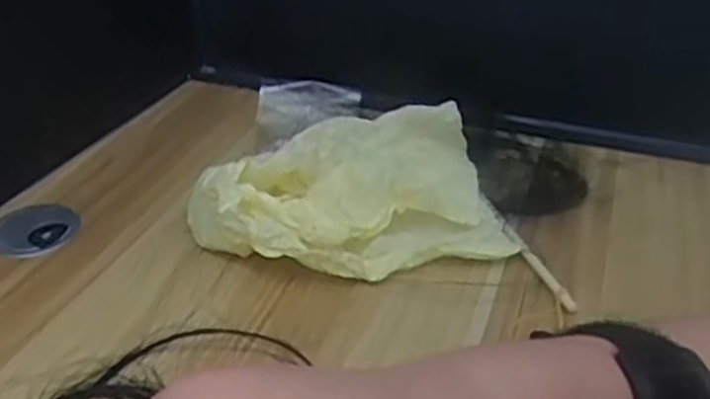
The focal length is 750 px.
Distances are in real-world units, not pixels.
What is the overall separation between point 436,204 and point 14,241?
27.6 cm

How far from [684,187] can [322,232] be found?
279mm

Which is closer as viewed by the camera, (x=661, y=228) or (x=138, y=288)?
(x=138, y=288)

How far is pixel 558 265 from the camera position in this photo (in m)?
0.468

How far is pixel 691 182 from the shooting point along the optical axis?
0.559m

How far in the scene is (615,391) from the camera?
0.751ft

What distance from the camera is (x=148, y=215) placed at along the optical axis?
521 millimetres

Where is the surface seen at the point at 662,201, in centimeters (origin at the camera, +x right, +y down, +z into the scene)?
(22.0, 0.2, 54.0)

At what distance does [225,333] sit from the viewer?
421 mm

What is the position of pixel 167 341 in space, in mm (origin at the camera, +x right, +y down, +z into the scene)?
(-103, 78, 416)

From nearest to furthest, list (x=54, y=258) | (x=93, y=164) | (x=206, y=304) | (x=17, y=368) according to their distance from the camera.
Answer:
1. (x=17, y=368)
2. (x=206, y=304)
3. (x=54, y=258)
4. (x=93, y=164)

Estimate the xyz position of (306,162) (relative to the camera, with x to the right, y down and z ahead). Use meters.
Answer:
(-0.033, -0.025, 0.502)

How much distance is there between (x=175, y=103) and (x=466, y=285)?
336 millimetres

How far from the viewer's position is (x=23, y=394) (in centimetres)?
38.3

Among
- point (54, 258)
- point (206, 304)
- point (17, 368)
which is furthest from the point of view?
point (54, 258)

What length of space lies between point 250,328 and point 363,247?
8.8cm

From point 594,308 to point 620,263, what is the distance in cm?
4.3

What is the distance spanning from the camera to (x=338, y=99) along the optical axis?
0.615 m

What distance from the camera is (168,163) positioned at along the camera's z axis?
577mm

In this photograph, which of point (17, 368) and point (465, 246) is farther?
point (465, 246)

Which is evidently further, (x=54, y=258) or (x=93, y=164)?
(x=93, y=164)

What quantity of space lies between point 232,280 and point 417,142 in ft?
0.513

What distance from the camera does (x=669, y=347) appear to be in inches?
9.92
